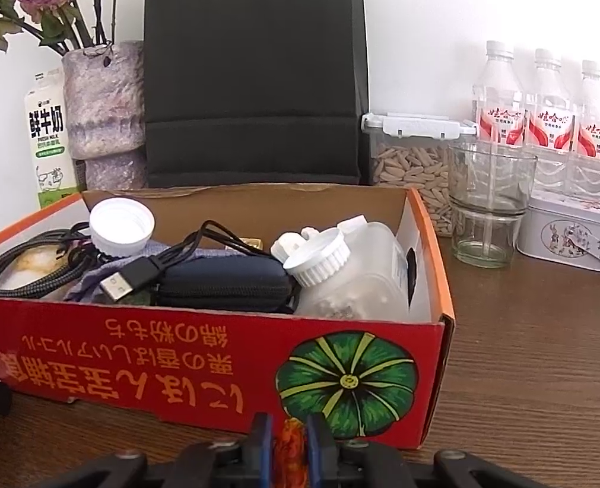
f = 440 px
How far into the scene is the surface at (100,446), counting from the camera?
18.7 cm
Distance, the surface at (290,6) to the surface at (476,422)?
41.4 cm
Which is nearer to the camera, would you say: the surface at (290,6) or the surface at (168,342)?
The surface at (168,342)
